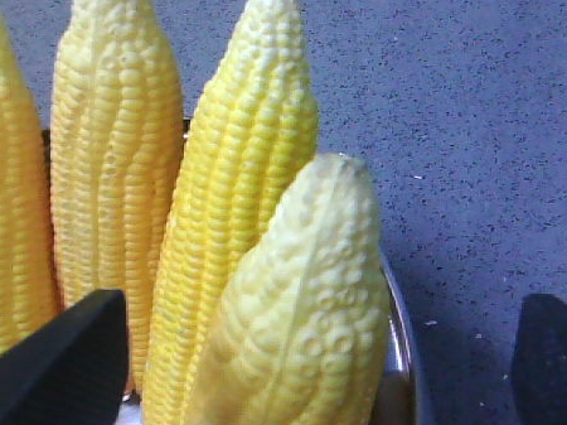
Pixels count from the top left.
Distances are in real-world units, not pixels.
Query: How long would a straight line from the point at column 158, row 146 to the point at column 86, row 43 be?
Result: They're about 1.5 in apart.
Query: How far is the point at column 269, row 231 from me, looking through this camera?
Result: Close to 5.3 in.
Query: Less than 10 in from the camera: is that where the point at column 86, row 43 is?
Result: Yes.
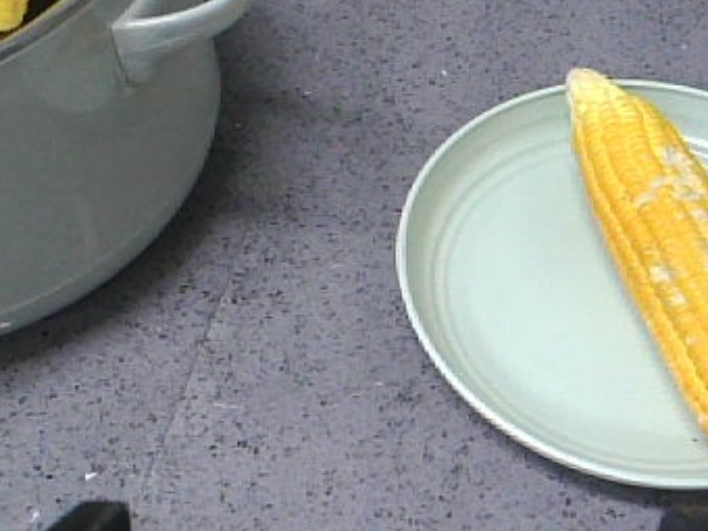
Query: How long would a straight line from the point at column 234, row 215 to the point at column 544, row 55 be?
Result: They're about 6.9 in apart.
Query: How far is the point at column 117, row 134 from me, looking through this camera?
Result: Close to 14.2 in.
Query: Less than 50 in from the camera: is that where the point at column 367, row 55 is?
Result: Yes.
